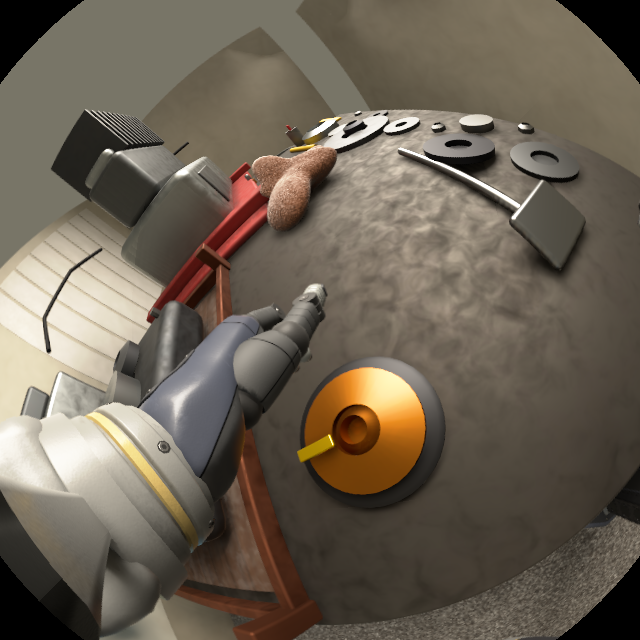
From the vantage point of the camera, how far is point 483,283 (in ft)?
1.299

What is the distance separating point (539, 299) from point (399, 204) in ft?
1.571

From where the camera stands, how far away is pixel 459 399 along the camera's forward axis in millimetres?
337

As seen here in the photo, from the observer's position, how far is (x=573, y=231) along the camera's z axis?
0.270 metres

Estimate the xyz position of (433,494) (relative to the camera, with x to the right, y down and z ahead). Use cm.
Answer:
(18.2, 28.0, 28.2)

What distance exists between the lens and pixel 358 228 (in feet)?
2.251

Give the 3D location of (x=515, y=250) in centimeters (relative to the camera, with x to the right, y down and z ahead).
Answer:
(41.4, -14.7, 37.4)

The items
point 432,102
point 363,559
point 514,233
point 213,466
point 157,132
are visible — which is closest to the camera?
point 213,466

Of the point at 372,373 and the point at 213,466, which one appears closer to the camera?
the point at 213,466

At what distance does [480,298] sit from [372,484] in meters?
0.385

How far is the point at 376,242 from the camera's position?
0.615 metres

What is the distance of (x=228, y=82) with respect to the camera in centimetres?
209.0

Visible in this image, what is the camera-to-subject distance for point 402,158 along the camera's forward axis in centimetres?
75.2

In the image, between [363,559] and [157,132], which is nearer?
[363,559]

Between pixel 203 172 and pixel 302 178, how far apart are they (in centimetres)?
75.5

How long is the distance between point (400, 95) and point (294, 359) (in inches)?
157.17

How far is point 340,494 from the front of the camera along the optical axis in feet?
1.142

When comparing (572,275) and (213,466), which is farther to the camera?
(572,275)

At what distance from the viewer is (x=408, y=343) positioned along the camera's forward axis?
440 millimetres

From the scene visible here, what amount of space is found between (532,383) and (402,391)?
0.230 meters

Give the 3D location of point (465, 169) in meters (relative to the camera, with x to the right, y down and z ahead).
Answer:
(0.455, -0.470, 0.548)

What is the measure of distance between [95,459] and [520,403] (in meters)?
0.452

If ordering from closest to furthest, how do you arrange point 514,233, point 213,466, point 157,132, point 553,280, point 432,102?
point 213,466
point 553,280
point 514,233
point 432,102
point 157,132
